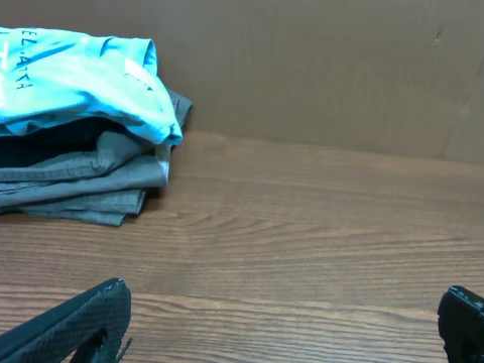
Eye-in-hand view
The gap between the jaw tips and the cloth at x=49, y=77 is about 37 cm.
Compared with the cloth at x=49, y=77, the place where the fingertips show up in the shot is lower.
